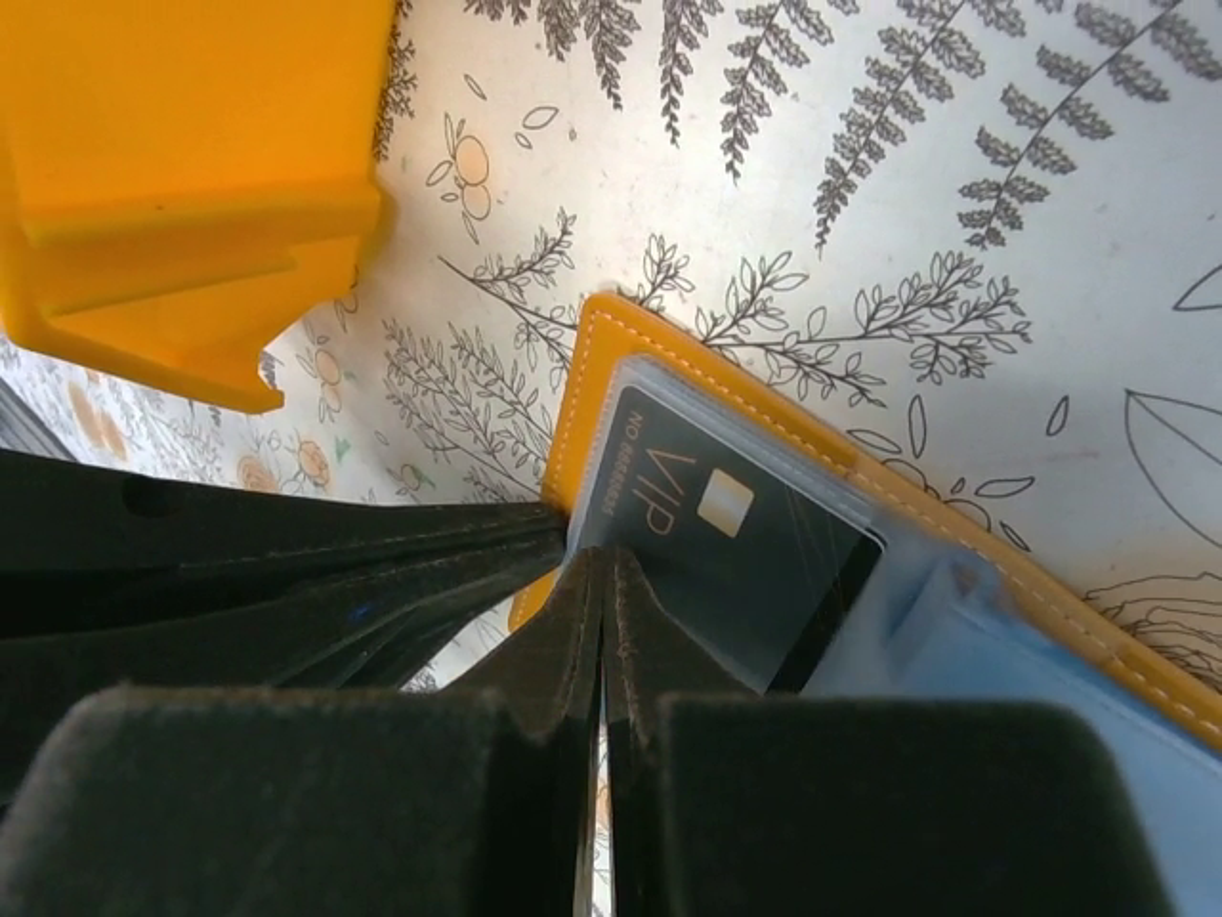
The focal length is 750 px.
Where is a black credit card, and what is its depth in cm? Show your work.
Pixel: (760, 572)
Opposite edges: (595, 473), (837, 627)
Size in pixels = √((837 − 595)² + (627 − 473)²) = 287 px
True size ≈ 5.4 cm
Depth = focal length × true size / size in pixels = 750 × 5.4 / 287 = 14.1 cm
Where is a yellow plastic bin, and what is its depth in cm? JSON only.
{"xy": [188, 191], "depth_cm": 13.8}
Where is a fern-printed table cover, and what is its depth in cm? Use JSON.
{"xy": [930, 211], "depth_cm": 10.1}
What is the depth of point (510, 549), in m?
0.157
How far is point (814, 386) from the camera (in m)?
0.122
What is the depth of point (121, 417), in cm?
38.1
